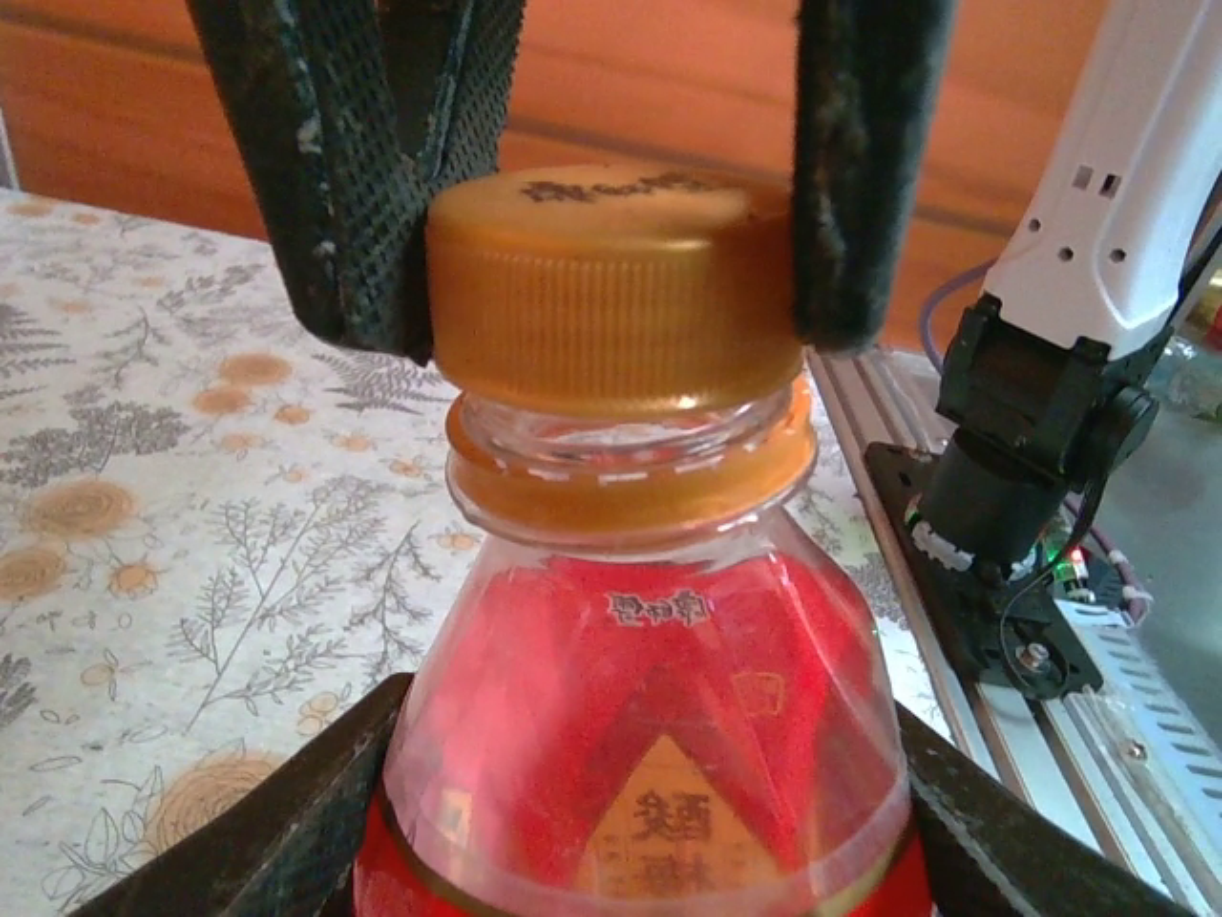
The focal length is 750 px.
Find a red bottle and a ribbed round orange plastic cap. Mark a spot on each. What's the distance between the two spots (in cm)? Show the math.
Red bottle: pixel (646, 725), depth: about 6.1 cm
Ribbed round orange plastic cap: pixel (600, 291), depth: about 4.5 cm
Gap across the image: about 3.2 cm
Depth gap = 6.1 - 4.5 = 1.6 cm
Total distance = sqrt(gap across the image^2 + depth gap^2) = sqrt(3.2^2 + 1.6^2) = 3.6 cm
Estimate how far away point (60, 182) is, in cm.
65.4
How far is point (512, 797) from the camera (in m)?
0.063
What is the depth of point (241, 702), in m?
0.260
